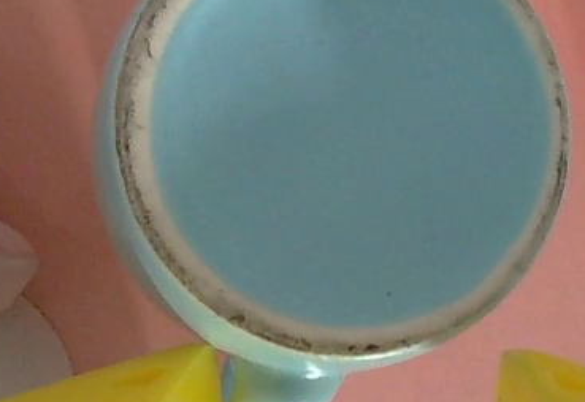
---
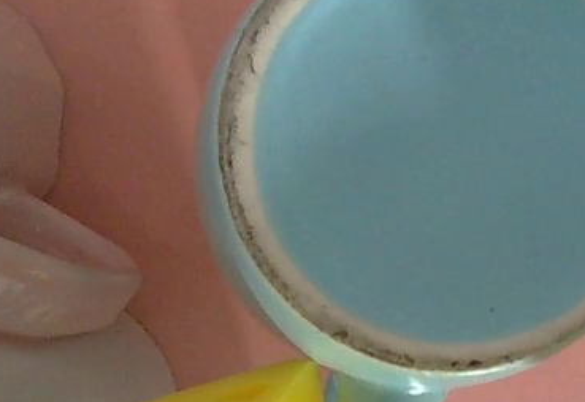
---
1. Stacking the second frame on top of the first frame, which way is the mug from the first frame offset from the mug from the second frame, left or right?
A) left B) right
A
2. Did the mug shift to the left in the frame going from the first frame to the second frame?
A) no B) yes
A
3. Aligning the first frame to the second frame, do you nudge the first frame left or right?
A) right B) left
A
